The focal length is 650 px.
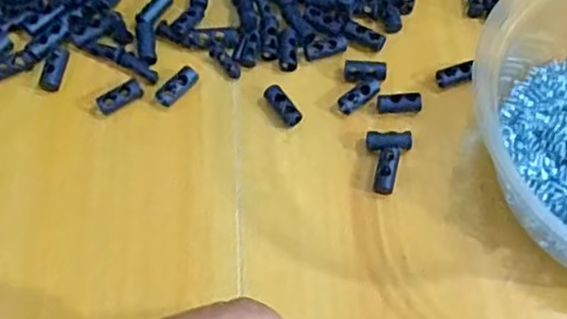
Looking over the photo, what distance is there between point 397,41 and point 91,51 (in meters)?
0.132

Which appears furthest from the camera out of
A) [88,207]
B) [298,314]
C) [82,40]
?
[82,40]

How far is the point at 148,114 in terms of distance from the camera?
277 mm

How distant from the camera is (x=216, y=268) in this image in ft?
0.810

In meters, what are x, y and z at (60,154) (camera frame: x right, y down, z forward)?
(-0.088, -0.002, 0.273)

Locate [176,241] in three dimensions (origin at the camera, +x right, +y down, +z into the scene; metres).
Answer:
(-0.040, 0.031, 0.253)

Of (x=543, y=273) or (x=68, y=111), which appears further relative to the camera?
(x=68, y=111)

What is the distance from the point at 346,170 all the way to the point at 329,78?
44 millimetres

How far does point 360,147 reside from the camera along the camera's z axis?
0.871ft

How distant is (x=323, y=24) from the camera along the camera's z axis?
0.949 ft

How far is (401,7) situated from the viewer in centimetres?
29.4

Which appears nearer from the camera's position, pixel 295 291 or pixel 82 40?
pixel 295 291

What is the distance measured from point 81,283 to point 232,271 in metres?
0.054

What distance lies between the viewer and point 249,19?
288 millimetres

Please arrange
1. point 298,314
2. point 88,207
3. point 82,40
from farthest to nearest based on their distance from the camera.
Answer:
point 82,40, point 88,207, point 298,314

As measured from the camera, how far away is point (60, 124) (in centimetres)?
27.8

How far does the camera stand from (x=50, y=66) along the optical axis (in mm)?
284

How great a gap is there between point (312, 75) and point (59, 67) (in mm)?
105

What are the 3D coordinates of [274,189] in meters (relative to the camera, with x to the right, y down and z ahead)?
(-0.003, 0.012, 0.261)

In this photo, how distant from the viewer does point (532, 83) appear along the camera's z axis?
25.2cm

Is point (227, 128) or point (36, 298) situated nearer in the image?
point (36, 298)

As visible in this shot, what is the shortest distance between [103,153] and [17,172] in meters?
0.032
